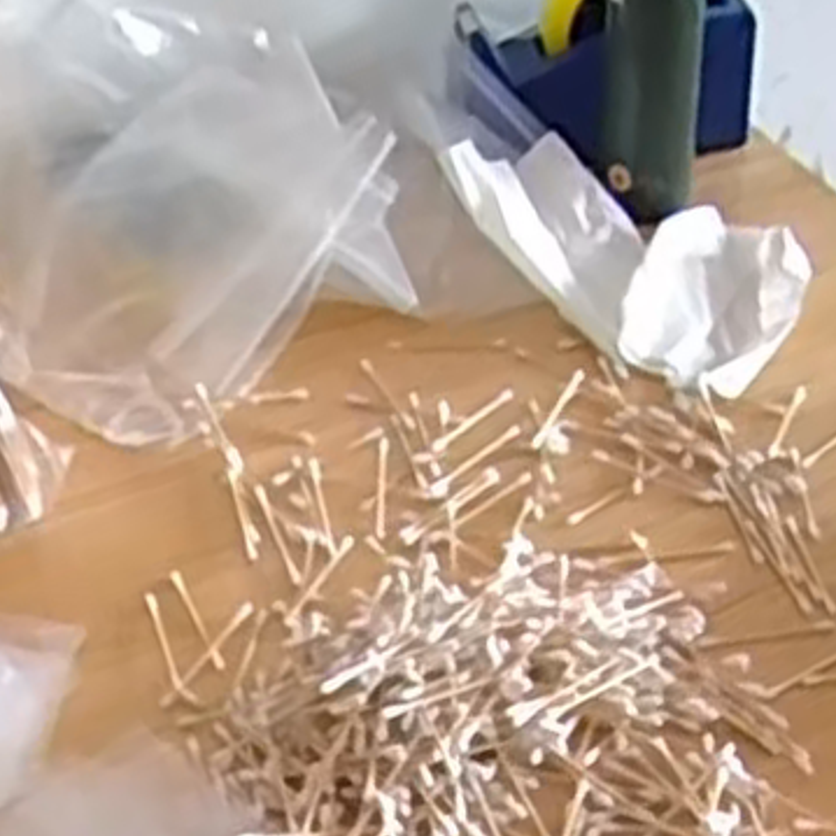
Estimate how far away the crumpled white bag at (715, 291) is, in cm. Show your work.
Edge pixels: (737, 224), (686, 389)
Actual size ≈ 11.3 cm
Size in the image = √((737 − 686)² + (389 − 224)²) = 173 px
Focal length ≈ 1560 px
Depth = focal length × actual size ÷ size in the image = 1560 × 11.3 ÷ 173 = 101.9 cm
